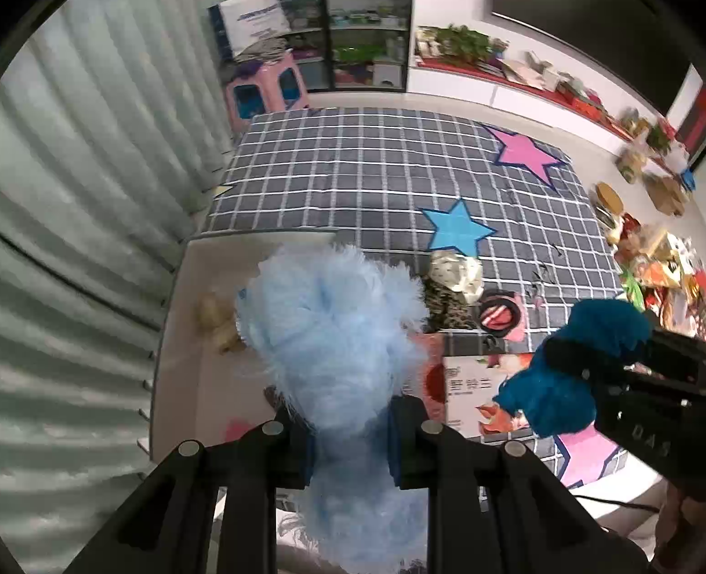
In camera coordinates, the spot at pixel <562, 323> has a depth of 35.1 cm.
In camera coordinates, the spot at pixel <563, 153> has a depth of 51.9 cm.
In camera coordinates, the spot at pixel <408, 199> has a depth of 44.6 cm.
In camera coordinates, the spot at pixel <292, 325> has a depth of 7.8 cm.
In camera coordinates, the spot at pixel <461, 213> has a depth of 43.4 cm.
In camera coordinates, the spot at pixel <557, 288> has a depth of 37.6 cm.
